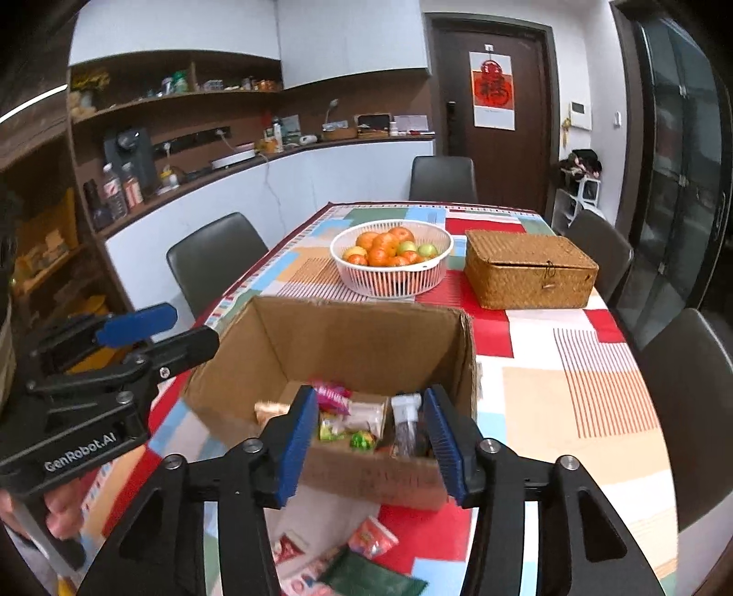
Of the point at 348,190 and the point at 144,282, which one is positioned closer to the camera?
the point at 144,282

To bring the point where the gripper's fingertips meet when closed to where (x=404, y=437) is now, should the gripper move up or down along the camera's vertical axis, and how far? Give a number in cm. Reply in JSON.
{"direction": "down", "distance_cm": 8.6}

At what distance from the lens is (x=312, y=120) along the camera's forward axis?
1.832 m

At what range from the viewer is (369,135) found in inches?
66.97

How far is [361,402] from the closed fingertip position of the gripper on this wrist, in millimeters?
227

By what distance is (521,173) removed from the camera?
6.108 feet

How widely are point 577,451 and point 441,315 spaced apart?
251 mm

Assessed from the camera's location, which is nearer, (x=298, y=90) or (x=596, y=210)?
(x=596, y=210)

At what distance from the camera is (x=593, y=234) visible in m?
0.591

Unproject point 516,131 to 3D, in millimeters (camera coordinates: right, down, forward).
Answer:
(1145, -1449, 1660)

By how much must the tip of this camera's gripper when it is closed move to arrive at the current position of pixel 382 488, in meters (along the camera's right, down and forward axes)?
(0.008, 0.097, 0.061)

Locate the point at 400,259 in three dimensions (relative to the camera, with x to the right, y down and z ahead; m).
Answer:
(0.054, -0.102, 0.502)

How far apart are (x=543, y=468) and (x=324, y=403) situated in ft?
0.874

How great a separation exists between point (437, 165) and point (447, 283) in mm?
1227

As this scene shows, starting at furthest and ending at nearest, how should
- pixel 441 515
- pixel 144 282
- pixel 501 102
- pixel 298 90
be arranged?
pixel 298 90
pixel 501 102
pixel 144 282
pixel 441 515

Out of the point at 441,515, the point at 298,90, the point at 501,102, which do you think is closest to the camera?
the point at 441,515

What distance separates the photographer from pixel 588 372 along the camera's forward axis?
33.4 cm

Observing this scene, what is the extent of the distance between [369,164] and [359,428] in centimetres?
184.4

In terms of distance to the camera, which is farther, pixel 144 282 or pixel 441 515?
pixel 144 282

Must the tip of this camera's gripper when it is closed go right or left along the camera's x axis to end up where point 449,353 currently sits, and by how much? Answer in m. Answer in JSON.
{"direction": "right", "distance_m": 0.078}

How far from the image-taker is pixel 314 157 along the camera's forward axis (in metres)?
1.781

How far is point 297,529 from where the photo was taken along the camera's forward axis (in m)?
0.224

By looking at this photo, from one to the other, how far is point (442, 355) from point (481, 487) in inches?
8.61

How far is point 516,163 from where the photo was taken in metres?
1.826

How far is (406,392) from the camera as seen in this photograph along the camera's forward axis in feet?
1.095

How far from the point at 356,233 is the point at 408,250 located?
169 mm

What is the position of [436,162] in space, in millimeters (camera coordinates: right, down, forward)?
(384, -894, 1451)
